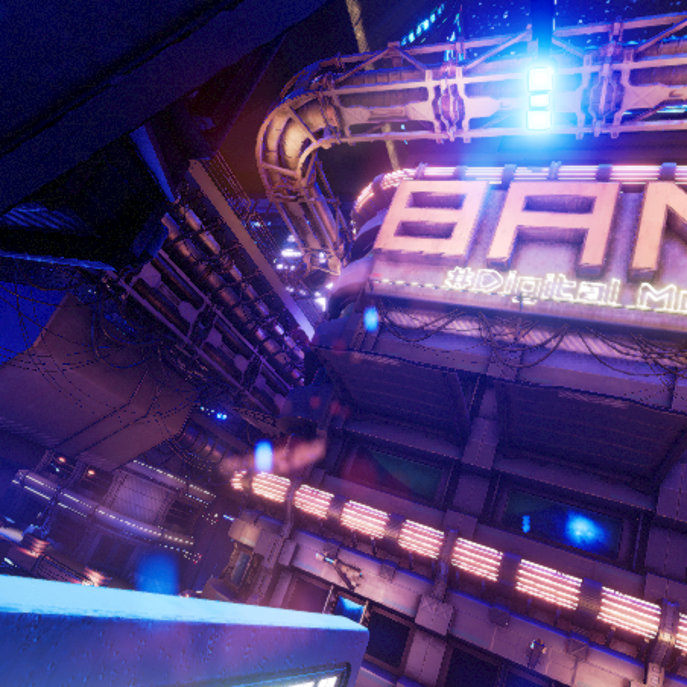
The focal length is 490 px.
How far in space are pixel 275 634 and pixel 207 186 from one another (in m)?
19.4

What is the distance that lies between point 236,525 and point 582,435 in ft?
37.9

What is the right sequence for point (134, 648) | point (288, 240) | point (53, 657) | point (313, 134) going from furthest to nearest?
1. point (288, 240)
2. point (313, 134)
3. point (134, 648)
4. point (53, 657)

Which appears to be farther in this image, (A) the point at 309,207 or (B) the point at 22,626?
(A) the point at 309,207

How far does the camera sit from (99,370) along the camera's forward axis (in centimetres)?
2222

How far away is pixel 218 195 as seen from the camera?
20.1 m

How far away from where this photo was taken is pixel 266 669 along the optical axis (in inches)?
94.3

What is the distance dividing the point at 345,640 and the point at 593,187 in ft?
55.0

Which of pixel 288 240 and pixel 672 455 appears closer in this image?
pixel 672 455

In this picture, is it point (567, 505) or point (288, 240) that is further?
point (288, 240)

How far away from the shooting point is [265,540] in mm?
15131

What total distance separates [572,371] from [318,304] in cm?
4676

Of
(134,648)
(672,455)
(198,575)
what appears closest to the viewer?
(134,648)

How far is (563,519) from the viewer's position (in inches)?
543

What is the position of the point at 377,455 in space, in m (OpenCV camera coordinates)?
(1.14, 3.88, 16.47)

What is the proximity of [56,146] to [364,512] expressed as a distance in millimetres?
13729

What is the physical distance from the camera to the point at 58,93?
1.60 metres

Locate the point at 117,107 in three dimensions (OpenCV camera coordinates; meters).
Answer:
(-0.74, -0.77, 1.63)

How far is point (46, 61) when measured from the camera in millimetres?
1527

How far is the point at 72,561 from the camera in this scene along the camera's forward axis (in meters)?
36.9

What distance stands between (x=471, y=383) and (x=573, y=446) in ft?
13.8

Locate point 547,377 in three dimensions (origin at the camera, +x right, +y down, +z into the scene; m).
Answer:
(6.32, 1.13, 15.34)

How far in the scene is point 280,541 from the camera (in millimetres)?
14904
